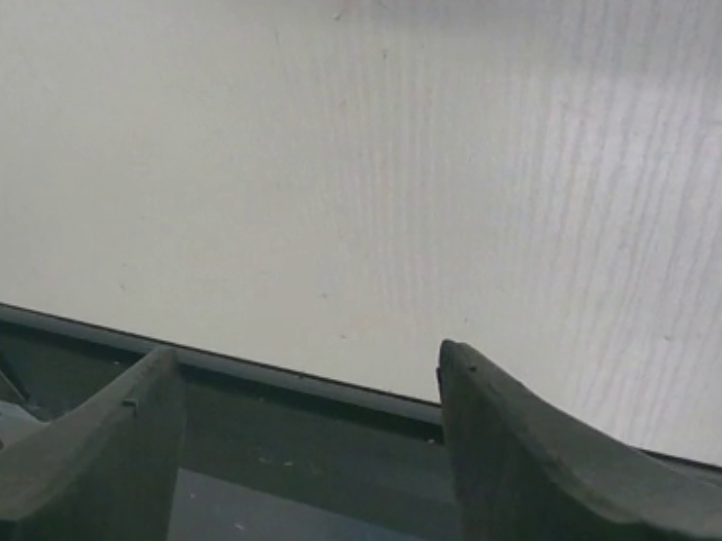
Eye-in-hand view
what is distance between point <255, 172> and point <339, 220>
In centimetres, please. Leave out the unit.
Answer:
3.6
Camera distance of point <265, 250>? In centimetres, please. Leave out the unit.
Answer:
30.9
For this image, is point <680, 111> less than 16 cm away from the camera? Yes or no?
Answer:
No
